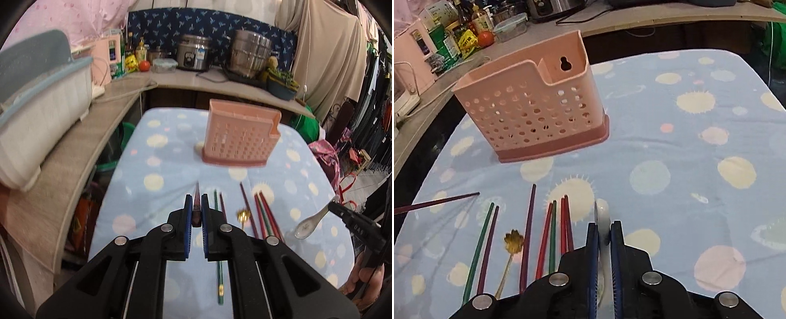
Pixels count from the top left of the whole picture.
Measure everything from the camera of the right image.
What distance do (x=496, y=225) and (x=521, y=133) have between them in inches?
5.12

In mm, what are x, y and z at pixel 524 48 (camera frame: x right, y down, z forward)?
(-90, -152, 307)

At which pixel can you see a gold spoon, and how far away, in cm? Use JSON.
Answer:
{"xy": [511, 248], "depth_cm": 26.3}

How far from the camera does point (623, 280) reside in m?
0.071

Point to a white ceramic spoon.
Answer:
(602, 217)

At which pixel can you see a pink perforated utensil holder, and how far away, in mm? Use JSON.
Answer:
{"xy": [532, 104], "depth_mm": 303}

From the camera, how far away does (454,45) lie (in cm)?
85.9

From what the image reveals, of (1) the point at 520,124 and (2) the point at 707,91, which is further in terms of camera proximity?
(2) the point at 707,91

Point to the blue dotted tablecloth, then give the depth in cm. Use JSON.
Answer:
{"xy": [682, 161], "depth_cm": 27.8}

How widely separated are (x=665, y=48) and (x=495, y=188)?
725 millimetres

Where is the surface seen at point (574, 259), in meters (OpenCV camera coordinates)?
(-0.006, 0.036, 0.085)

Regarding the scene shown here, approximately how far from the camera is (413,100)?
598 millimetres

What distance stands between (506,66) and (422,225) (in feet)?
0.974

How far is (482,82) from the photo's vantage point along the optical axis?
10.86 inches

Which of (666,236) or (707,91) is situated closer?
(666,236)

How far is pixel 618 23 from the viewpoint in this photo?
65.2cm

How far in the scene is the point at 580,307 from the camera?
2.47 inches

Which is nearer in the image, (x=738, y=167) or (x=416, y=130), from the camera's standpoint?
(x=738, y=167)

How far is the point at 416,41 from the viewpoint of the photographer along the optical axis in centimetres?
63.5

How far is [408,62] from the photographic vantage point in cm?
62.3

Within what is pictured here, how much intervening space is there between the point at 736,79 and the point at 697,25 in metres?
0.479
